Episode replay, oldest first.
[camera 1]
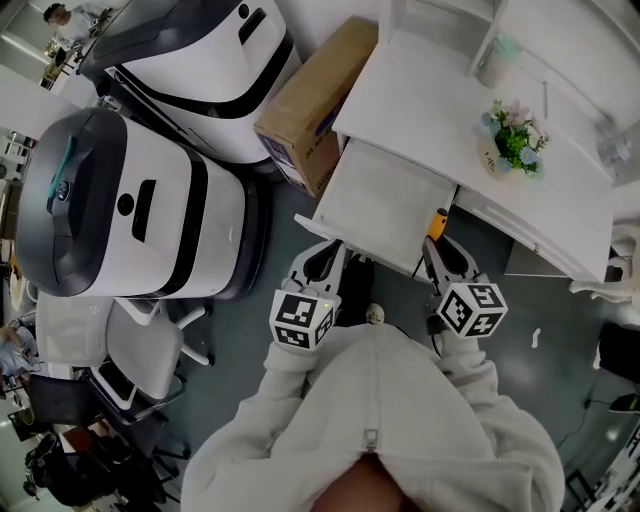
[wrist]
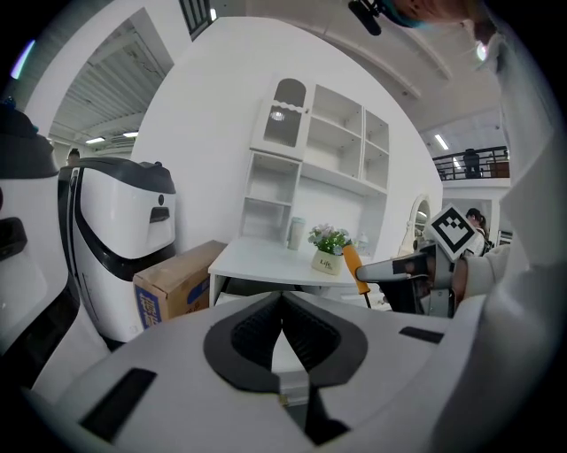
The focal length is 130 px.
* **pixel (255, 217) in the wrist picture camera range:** 0.939 m
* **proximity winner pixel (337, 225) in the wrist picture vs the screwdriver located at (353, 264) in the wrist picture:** the screwdriver located at (353, 264) in the wrist picture
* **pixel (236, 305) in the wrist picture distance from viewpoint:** 0.080 m
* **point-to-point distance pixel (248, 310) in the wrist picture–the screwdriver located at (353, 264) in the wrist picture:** 0.196 m
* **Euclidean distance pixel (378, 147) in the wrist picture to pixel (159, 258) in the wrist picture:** 1.552 m
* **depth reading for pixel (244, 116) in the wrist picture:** 0.804 m
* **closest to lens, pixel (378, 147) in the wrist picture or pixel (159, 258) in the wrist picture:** pixel (159, 258) in the wrist picture
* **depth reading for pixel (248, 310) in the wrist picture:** 0.074 m
